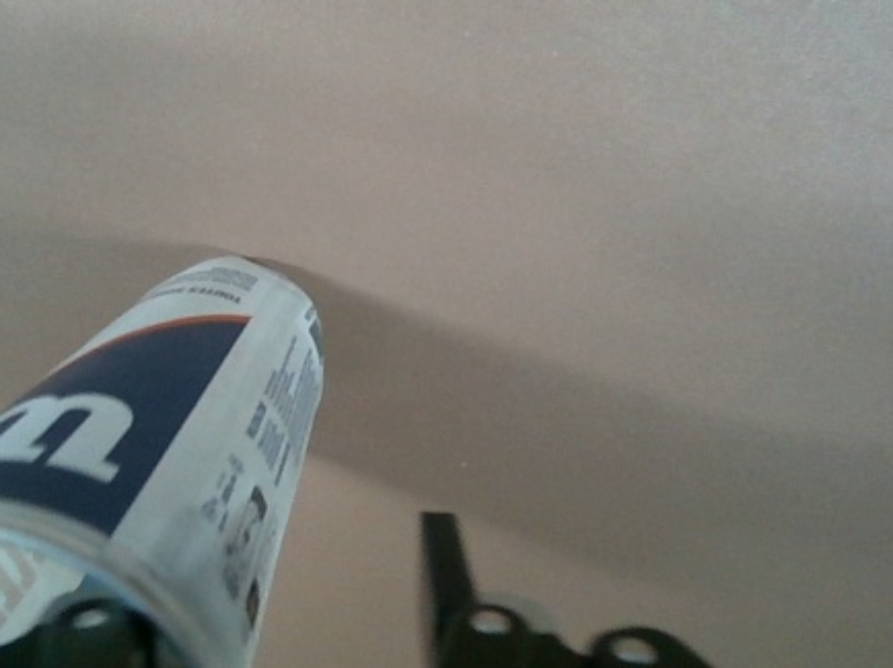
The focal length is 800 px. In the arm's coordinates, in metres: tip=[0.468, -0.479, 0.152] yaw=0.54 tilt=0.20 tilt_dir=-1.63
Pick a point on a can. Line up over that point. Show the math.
Can: pixel (136, 479)
Going straight down, the gripper lands at: (378, 344)
Gap right in the picture ≈ -0.023 m
Gap up in the picture ≈ 0.038 m (as if seen from straight overhead; perspective puts the point's pixel below the landing spot)
Picture right, in the arm's axes = (cos(yaw), sin(yaw)) = (cos(0.54), sin(0.54)) = (0.858, 0.514)
Picture up, in the arm's axes = (-sin(yaw), cos(yaw)) = (-0.514, 0.858)
Move = gap right × picture right + gap up × picture up = -0.023 × (0.858, 0.514) + 0.038 × (-0.514, 0.858) = (-0.039, 0.021) m
Target = tip + move = (0.468, -0.479) + (-0.039, 0.021) = (0.429, -0.458) m
Distance to move = √((-0.039)² + 0.021²) = 0.044 m
Lined up already (within 0.02 m)? 0.044 ≥ 0.02, so no
